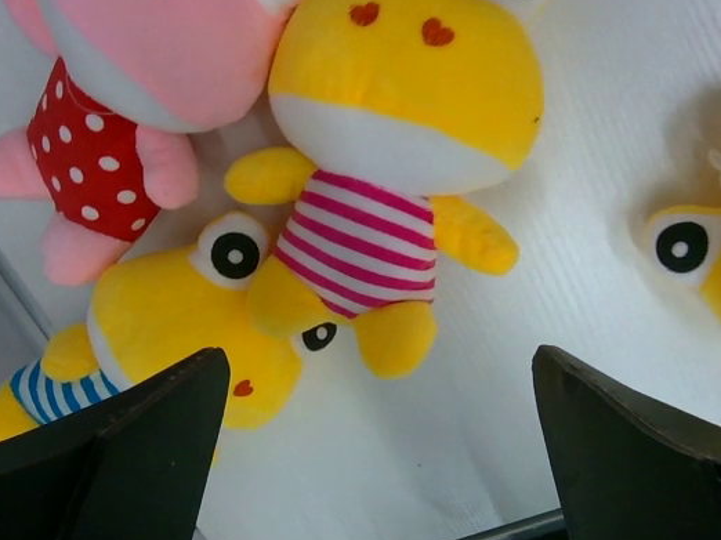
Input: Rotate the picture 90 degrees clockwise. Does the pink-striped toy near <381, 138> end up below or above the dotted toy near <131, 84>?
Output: below
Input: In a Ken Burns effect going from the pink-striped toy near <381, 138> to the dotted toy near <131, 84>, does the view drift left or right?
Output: left
